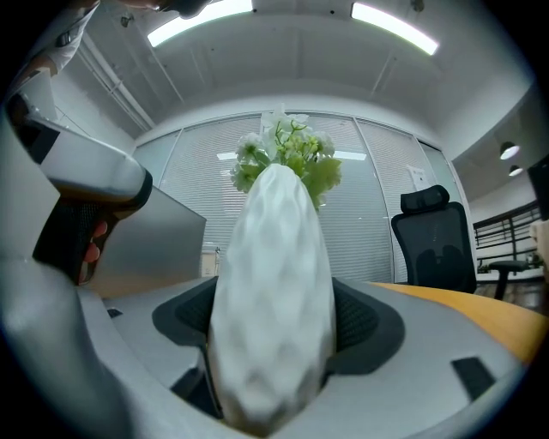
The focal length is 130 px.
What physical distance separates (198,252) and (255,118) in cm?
153.0

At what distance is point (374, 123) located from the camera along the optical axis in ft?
3.807

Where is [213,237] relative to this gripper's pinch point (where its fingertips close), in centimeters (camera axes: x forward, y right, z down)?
(81.4, -46.5, 11.1)

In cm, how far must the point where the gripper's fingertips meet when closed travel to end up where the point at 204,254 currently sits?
50.7

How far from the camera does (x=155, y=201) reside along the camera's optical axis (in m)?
0.164

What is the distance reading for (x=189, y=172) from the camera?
1093mm

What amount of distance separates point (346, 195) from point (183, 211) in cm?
103.4

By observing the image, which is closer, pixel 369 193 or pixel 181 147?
pixel 369 193

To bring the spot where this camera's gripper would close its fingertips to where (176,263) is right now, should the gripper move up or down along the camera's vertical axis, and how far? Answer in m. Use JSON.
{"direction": "down", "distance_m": 0.046}

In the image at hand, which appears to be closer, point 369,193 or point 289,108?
point 369,193

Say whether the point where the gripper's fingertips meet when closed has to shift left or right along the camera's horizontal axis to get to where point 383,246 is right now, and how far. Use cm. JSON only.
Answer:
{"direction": "right", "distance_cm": 83.1}

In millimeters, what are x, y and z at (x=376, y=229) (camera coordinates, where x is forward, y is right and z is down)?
(851, 778, 101)

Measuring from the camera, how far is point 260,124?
1217 mm

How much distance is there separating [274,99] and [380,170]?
5.006 ft

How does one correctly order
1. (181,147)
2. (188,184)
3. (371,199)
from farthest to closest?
1. (181,147)
2. (188,184)
3. (371,199)

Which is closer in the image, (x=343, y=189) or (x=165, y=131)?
(x=343, y=189)

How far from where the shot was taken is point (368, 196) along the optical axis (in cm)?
92.2

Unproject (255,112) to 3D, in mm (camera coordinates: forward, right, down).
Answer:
(1237, -230, -1183)

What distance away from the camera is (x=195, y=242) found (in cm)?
30.0

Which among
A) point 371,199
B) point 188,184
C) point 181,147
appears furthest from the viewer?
point 181,147

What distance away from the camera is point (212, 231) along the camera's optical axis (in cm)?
93.2

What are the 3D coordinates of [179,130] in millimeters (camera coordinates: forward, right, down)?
(1304, -1274, -1142)

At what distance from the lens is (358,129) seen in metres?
1.131

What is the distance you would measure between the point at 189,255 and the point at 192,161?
4.096 ft

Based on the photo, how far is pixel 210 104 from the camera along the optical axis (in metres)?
1.419

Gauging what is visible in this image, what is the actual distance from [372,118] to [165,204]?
2.157 m

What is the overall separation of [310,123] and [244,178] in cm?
146.7
